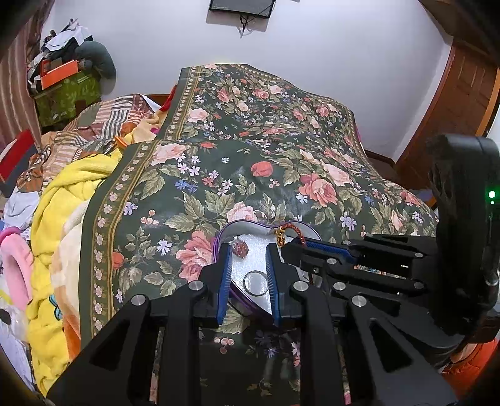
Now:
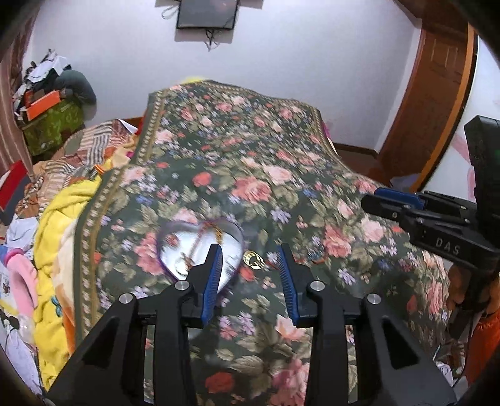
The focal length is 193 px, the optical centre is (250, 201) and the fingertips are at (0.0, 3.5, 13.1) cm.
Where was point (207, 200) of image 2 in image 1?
[269, 196]
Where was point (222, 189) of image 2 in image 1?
[285, 184]
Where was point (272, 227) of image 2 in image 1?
[340, 235]
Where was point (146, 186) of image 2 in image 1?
[187, 169]
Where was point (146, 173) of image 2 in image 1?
[186, 152]
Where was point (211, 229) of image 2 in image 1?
[276, 233]
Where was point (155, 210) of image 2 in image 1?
[201, 200]
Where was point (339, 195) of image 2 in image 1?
[392, 205]
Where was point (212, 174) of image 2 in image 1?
[272, 164]
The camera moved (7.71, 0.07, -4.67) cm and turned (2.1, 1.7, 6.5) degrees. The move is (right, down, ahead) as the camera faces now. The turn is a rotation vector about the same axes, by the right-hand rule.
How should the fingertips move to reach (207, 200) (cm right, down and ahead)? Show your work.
Match in image 1: (269, 196)
Lens distortion: small
Corrected for the turn = (269, 196) rotated by (-2.1, -1.7, -6.5) degrees = (263, 201)
Disparity in x = 263 - 207 = 56 px
Pixels from centre = 263 - 250 = 13 px
Depth = (focal length * move right - pixels from centre * move ahead) / disparity = (193 * 7.71 - 13 * (-4.67)) / 56 = (1488.03 - (-60.71)) / 56 = 1548.74 / 56 = 27.7 cm
Right of the camera = (x - centre x) * depth / focal length = (207 - 250) * 27.7 / 193 = -6.2 cm
Down from the camera = (y - centre y) * depth / focal length = (200 - 201) * 27.7 / 193 = -0.1 cm
Offset = (right, down, depth) - fingertips = (-6.2, -0.1, 27.7) - (0.0, 3.5, 13.1) = (-6.2, -3.6, 14.6) cm
Would closing now pinch that exact spot? no
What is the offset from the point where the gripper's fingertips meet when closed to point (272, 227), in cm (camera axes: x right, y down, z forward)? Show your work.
Match in image 1: (340, 235)
Lens distortion: too large to triangulate
Depth ≈ 26.3 cm
Right of the camera ≈ 3.1 cm
Down from the camera ≈ 3.7 cm
Offset = (right, down, depth) - fingertips = (3.1, 3.7, 26.3) - (0.0, 3.5, 13.1) = (3.1, 0.2, 13.2) cm
Would closing now pinch that exact spot? no
